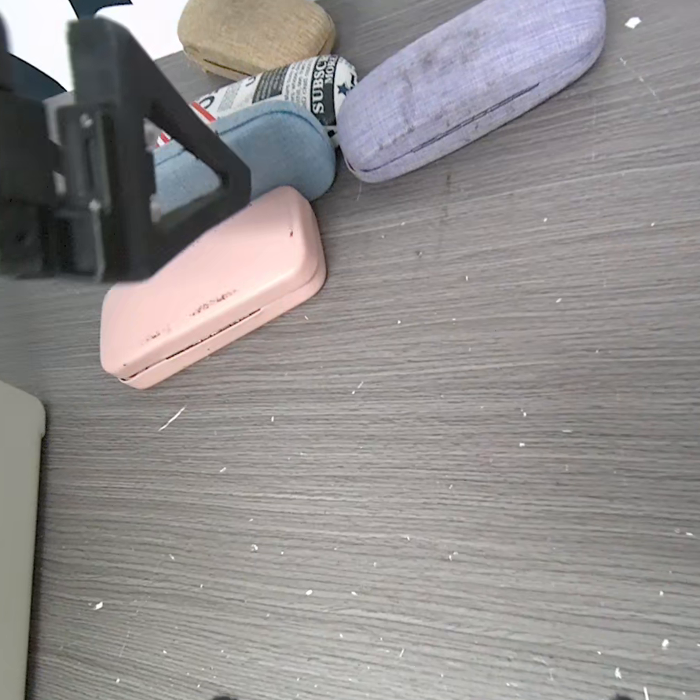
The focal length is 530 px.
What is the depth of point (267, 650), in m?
0.27
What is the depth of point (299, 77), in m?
0.34
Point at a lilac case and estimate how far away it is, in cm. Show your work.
Position in the image: (500, 56)
Edges: (341, 145), (602, 3)
Size in the image = sqrt((602 - 341)^2 + (145 - 3)^2) = 297 px
Real size: about 15.7 cm
Depth = focal length * real size / size in the image = 530 * 15.7 / 297 = 28.0 cm
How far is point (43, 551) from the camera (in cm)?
36.5
